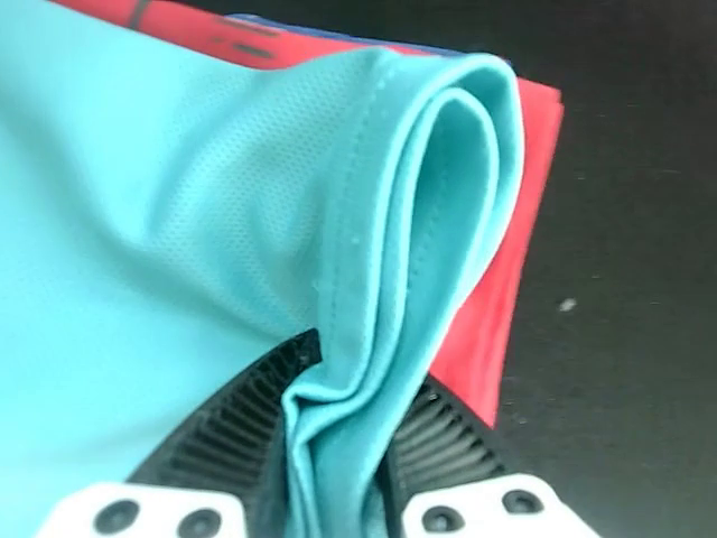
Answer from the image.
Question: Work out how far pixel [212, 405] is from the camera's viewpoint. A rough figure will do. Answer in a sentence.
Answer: Its depth is about 10 centimeters.

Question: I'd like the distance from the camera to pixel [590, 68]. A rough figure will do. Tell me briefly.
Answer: Roughly 29 centimeters from the viewpoint.

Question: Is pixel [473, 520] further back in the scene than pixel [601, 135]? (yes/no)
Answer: No.

